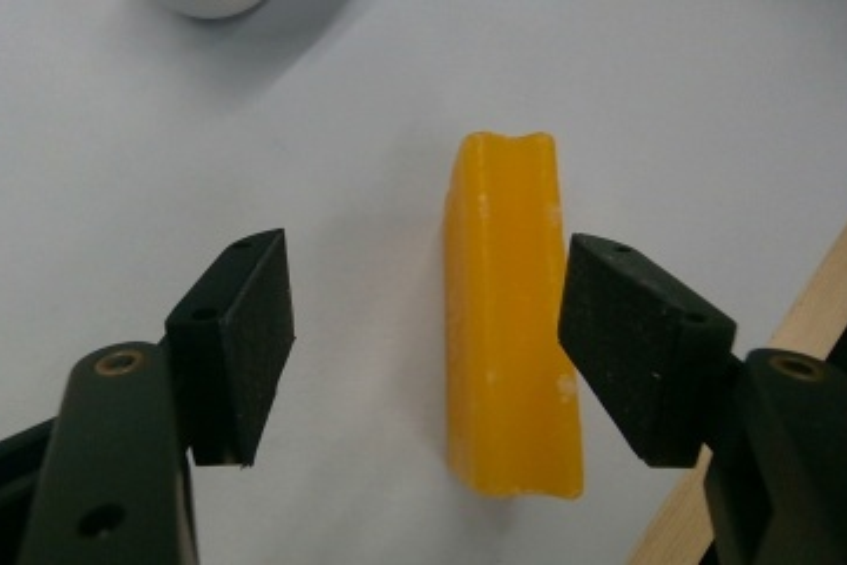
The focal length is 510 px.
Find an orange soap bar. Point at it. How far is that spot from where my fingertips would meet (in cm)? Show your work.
Where the fingertips would meet: pixel (438, 291), depth ≈ 11.2 cm
Orange soap bar: pixel (516, 453), depth ≈ 14.1 cm
Forward = object depth - fingertip depth = 14.1 - 11.2 = 2.9 cm
Right of the fingertips ≈ 2.4 cm
Down from the fingertips ≈ 4.5 cm
Total distance = √(forward² + right² + down²) = √(2.9² + 2.4² + 4.5²) = 5.9 cm
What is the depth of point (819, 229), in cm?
23.0
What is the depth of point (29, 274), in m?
0.211
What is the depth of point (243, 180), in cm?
22.6
